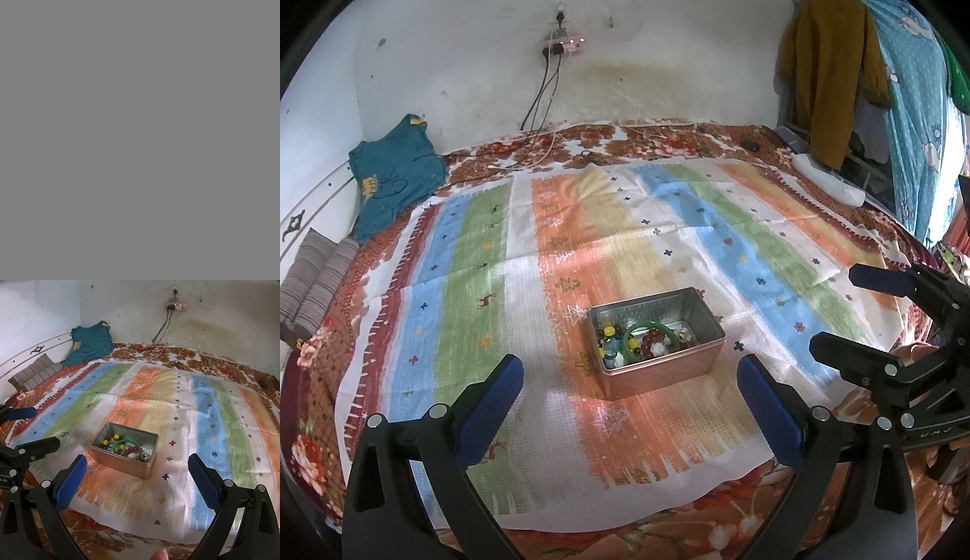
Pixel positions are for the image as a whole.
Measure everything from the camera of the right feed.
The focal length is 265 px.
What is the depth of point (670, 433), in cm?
24.9
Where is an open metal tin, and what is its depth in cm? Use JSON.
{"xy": [659, 374], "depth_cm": 27.6}
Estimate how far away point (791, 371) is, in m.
0.292
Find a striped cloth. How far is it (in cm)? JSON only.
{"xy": [479, 266], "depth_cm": 42.3}
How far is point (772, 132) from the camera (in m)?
1.060
